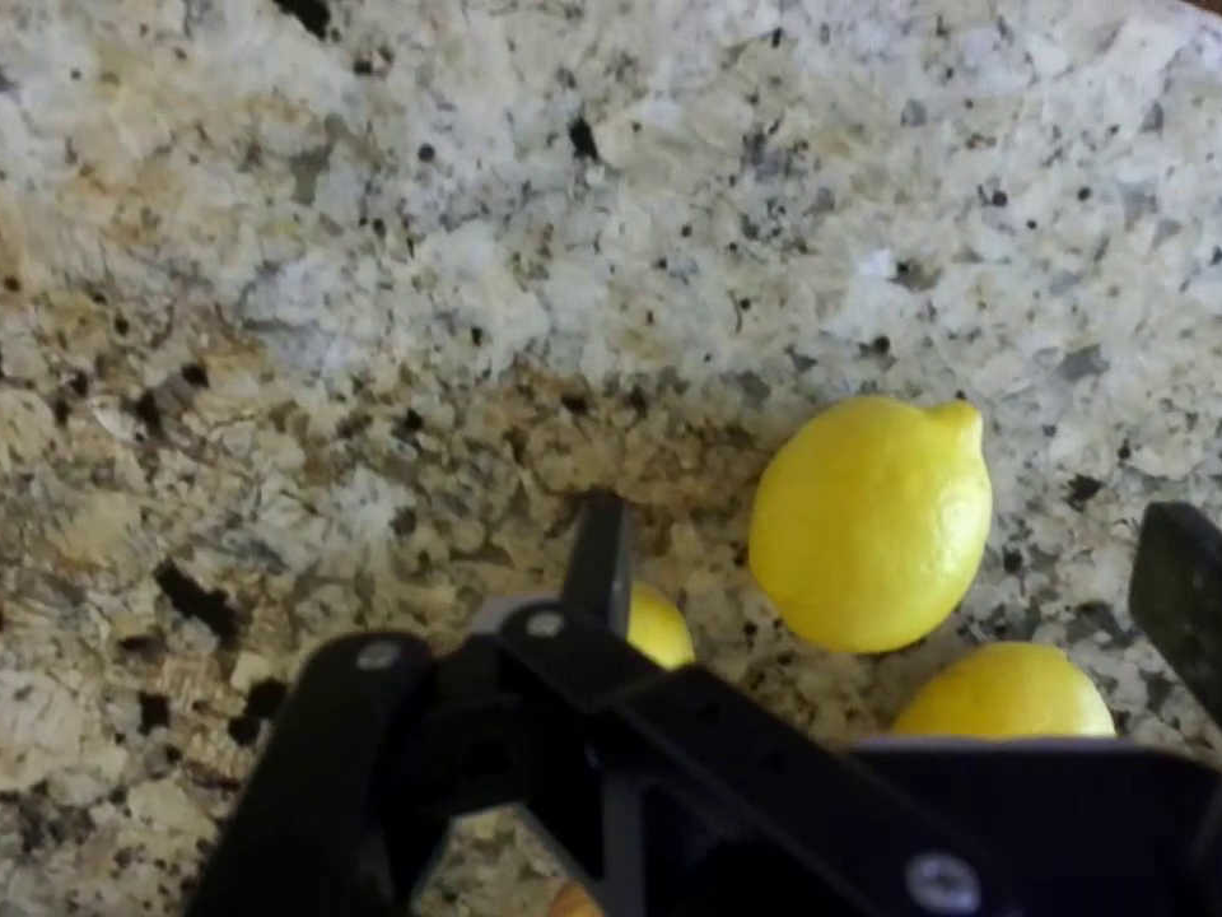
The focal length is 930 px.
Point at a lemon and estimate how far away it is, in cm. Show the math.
Position in the image: (873, 488)
Opposite edges: (862, 651), (877, 398)
Apparent size = √((877 − 862)² + (651 − 398)²) = 253 px
Physical size ≈ 6.3 cm
Depth = focal length × physical size ÷ apparent size = 930 × 6.3 ÷ 253 = 23.2 cm
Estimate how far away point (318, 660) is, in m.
0.106
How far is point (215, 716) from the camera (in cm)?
29.1
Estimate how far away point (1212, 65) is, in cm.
23.7
